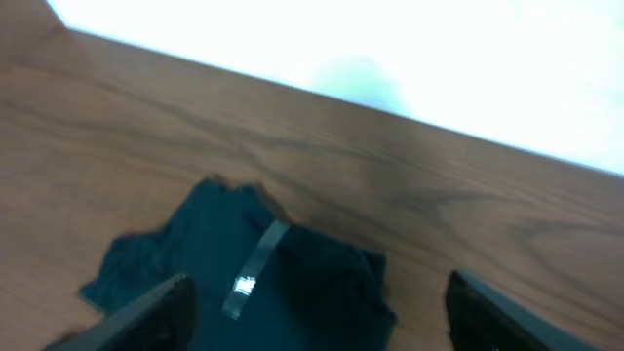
1. With 48 millimeters more along my pointing direction, would I still be short of the black garment @ (317,308)?
yes
2. I'm trying to aim at the black garment @ (317,308) — tell me the sideways and up/down shift. In mm, please. No need to be exact.
3 millimeters right and 111 millimeters down
